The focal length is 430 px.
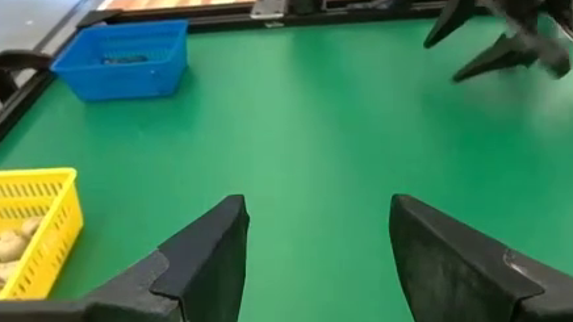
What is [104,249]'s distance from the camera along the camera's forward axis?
1.219ft

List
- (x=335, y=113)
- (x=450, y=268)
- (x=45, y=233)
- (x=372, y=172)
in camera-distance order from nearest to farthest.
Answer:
(x=450, y=268) → (x=45, y=233) → (x=372, y=172) → (x=335, y=113)

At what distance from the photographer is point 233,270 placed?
0.090m

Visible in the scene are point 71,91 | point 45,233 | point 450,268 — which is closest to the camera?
point 450,268

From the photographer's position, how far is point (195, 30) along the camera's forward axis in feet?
2.187

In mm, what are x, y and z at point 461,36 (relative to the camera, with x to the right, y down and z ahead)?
(243, -174, 586)

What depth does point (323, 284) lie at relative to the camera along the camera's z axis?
0.330m

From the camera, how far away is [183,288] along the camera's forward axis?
0.062 m

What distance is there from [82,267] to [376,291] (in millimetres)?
242

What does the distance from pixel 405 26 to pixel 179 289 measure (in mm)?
629

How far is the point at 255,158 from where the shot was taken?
17.39 inches

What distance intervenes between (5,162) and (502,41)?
0.564 meters

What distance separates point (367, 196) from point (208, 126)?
7.97 inches

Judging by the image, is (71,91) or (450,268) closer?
(450,268)

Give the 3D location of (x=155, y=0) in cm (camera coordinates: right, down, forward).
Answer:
(-24.8, -30.4, 78.6)

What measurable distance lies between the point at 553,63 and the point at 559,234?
0.177m

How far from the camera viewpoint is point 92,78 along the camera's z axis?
0.513 metres

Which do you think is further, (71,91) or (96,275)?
(71,91)

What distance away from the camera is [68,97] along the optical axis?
0.558 meters

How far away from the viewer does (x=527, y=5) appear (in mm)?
409

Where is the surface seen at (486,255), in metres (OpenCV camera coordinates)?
(0.034, 0.016, 0.073)

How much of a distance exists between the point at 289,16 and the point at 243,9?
9.0 centimetres

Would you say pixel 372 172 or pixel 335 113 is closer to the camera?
pixel 372 172
